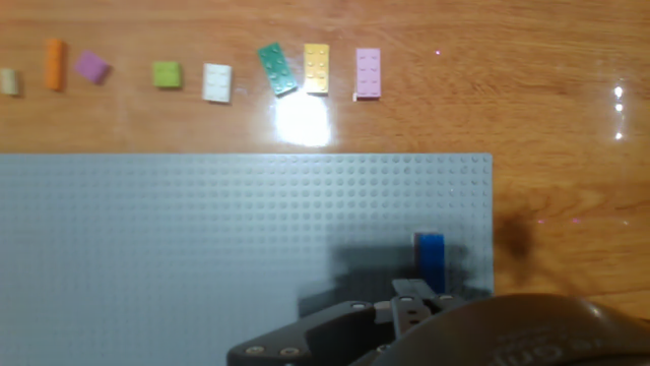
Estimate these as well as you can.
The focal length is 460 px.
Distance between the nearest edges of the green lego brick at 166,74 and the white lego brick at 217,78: 0.6 in
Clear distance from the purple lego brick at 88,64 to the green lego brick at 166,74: 1.1 in
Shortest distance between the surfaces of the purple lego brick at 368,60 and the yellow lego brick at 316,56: 0.8 in
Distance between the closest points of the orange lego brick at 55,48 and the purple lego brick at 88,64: 0.4 in
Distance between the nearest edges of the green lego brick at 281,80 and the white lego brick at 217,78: 0.8 in
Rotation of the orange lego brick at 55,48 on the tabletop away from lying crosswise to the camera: 90 deg
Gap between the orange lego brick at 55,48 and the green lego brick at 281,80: 5.1 in
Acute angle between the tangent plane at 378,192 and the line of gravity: 90 deg
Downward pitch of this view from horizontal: 88 deg
